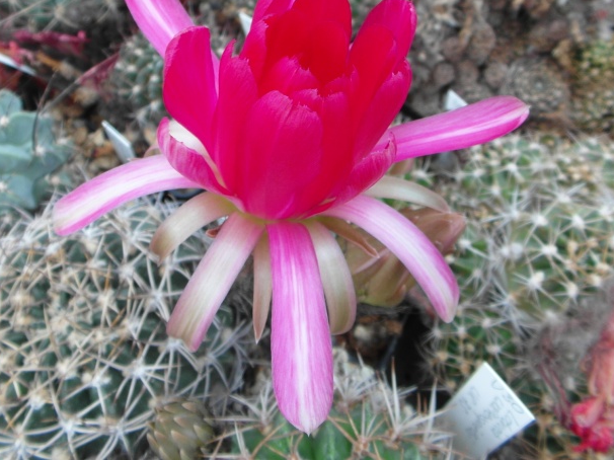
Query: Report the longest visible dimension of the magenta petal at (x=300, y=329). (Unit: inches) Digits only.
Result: 1.2
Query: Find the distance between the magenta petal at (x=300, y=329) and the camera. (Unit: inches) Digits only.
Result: 4.5
